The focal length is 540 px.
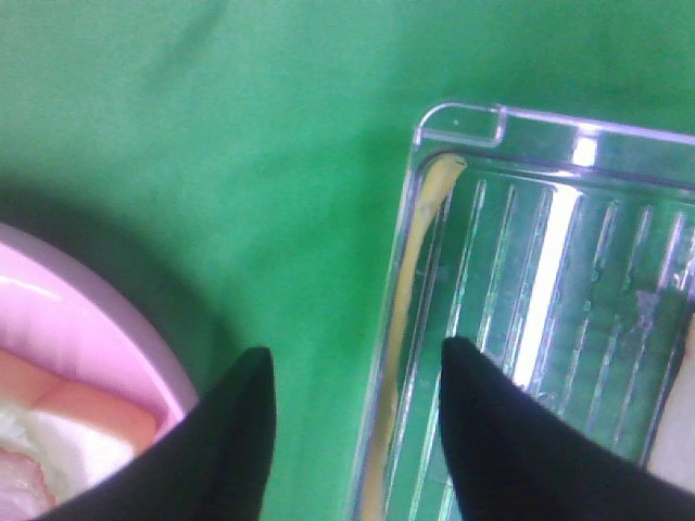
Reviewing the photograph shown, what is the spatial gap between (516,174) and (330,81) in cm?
7.0

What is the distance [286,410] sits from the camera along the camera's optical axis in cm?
20.2

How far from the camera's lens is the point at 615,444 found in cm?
19.9

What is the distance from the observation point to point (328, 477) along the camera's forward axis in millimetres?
207

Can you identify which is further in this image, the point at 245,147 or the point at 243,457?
the point at 245,147

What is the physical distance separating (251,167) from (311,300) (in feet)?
0.168

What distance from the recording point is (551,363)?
0.195 metres

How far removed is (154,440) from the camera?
195 millimetres

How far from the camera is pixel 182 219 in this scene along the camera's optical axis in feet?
0.627

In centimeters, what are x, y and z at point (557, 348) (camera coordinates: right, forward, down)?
(7.4, 19.4, 3.8)

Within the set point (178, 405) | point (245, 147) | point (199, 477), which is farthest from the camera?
point (245, 147)

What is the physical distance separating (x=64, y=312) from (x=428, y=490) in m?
0.147

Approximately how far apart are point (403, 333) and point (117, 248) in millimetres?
106

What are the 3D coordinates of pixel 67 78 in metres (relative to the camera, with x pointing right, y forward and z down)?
(-0.094, 0.183, -0.055)

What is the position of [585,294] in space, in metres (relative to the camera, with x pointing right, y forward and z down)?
(0.083, 0.190, 0.018)

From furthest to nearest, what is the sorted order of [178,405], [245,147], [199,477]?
[245,147] > [178,405] > [199,477]

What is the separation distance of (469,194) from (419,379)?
69 millimetres

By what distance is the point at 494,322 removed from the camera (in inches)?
7.60

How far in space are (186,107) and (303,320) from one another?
0.084 meters

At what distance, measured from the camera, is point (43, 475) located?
178 mm

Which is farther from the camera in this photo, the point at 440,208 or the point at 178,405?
the point at 440,208

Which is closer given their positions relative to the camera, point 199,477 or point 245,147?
point 199,477

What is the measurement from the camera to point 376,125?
18.3 cm
